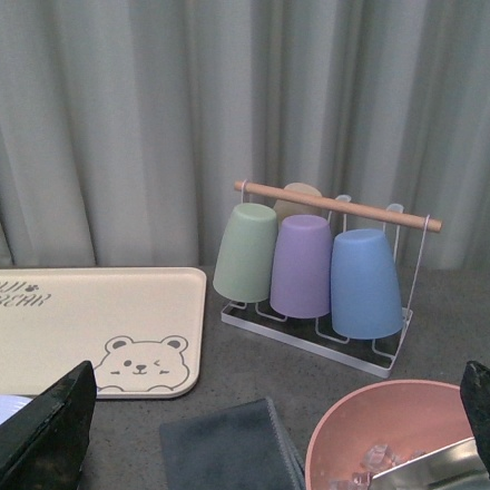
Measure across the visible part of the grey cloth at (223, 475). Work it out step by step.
Physical size ≈ 12.4 cm
Opposite edges: (170, 489), (299, 457)
Apparent size = √((299 − 170)² + (489 − 457)²) = 133 px
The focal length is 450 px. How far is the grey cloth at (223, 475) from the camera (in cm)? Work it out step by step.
Depth = focal length × physical size / apparent size = 450 × 12.4 / 133 = 42.0 cm
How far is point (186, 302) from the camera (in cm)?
66.1
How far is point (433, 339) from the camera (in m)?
0.587
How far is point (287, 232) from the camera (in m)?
0.511
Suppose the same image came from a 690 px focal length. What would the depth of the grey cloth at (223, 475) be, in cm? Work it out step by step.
Depth = focal length × physical size / apparent size = 690 × 12.4 / 133 = 64.3 cm
